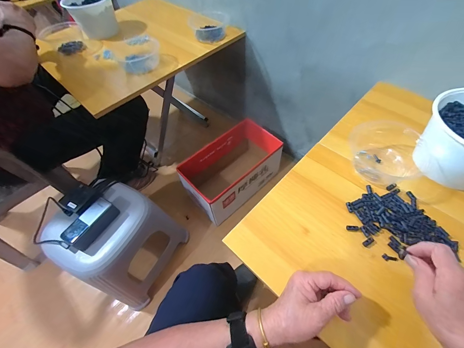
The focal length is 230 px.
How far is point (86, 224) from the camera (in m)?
0.576
